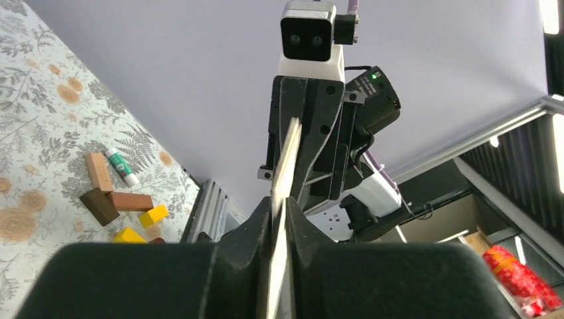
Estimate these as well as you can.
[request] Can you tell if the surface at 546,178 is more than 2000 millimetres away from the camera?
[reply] Yes
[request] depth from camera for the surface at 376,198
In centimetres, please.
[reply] 49.6
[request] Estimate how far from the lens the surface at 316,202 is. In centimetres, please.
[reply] 24.1
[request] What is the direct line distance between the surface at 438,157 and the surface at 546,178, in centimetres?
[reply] 348.8
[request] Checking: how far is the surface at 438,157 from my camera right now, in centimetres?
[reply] 84.3
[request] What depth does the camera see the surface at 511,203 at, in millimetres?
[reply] 3732
